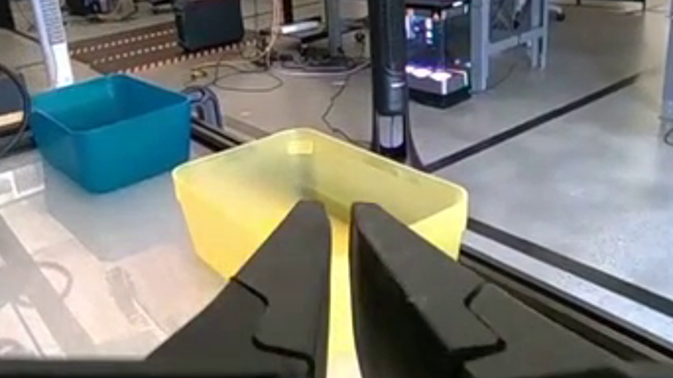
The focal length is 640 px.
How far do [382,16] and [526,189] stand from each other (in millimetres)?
858

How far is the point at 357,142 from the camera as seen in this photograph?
3.013 m

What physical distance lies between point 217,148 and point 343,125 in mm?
2609

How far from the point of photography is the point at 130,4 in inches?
191.14

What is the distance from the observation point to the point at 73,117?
0.719 meters

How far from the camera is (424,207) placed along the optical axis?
43.5cm

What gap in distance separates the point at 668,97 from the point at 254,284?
3.345m

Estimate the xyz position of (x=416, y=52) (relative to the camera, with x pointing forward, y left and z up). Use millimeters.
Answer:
(3515, -429, 755)

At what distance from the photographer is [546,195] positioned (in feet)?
8.031

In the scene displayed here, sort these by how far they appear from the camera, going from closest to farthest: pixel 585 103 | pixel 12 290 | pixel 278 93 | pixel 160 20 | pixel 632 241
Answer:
pixel 12 290 < pixel 632 241 < pixel 585 103 < pixel 278 93 < pixel 160 20

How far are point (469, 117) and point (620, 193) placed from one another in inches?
38.97

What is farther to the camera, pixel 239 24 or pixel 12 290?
pixel 239 24

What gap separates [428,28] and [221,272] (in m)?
3.154

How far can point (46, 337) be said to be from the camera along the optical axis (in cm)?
39.9

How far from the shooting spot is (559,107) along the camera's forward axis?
130.17 inches

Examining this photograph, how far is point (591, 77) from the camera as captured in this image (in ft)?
12.188

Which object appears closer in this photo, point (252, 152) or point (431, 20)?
point (252, 152)

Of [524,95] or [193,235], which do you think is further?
[524,95]

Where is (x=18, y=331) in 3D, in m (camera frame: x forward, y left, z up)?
(0.406, 0.208, -0.094)

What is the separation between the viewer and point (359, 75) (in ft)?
13.402

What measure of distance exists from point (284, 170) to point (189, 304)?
14.7 cm

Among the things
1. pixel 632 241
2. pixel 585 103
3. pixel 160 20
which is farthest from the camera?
pixel 160 20

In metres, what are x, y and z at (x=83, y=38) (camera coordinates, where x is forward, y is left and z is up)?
(4.566, 1.911, 1.134)
